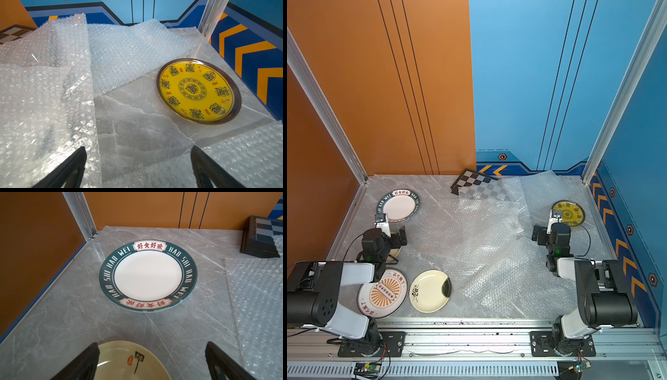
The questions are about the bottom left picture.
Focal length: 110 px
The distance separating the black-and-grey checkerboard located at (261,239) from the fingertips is 0.347 meters.
